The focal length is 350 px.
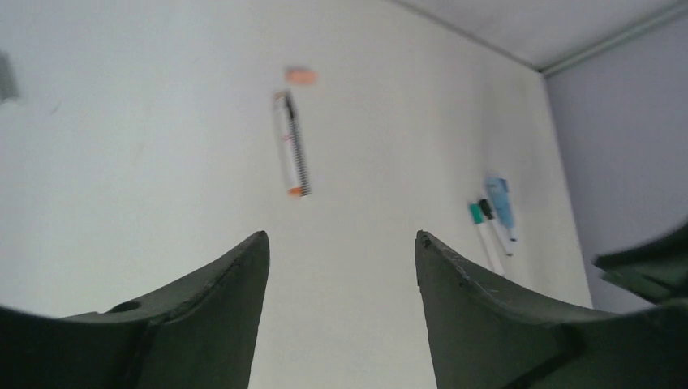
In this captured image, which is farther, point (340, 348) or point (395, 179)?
point (395, 179)

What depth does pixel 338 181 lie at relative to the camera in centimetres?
40.0

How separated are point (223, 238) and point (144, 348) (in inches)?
10.54

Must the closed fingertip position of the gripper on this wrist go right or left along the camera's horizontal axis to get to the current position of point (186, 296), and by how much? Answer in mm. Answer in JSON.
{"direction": "left", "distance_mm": 35}

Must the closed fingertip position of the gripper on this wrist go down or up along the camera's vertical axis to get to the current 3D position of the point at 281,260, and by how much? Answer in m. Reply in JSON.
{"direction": "down", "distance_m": 0.046}

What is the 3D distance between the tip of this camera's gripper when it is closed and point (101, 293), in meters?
0.21

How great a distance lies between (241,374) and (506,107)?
69.7 cm

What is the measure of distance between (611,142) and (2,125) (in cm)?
94.7

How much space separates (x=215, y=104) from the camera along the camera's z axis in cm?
33.2

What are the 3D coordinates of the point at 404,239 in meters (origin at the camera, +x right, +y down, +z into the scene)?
(0.074, 0.055, 0.441)

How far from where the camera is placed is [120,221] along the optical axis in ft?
0.88

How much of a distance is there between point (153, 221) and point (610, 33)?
905mm

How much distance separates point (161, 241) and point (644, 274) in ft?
1.65

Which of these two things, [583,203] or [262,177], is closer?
[262,177]

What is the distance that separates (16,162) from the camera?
0.24 meters

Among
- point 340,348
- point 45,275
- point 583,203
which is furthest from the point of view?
point 583,203

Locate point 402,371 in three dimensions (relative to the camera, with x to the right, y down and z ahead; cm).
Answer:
(6.4, 20.1, 39.6)

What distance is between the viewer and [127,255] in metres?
0.27

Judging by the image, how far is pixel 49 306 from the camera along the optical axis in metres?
0.23

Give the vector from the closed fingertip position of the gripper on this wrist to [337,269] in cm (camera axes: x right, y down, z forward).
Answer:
(-0.7, 6.2, 22.5)

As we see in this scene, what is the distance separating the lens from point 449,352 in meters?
0.10

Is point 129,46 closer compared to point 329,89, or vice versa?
point 129,46

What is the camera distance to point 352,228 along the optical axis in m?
0.40

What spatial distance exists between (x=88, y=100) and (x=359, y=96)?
0.28m

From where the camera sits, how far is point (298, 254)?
35.2cm

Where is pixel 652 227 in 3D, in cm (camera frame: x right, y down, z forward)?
(60.5, 6.2, 68.0)

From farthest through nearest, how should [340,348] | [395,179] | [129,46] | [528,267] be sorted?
1. [528,267]
2. [395,179]
3. [340,348]
4. [129,46]
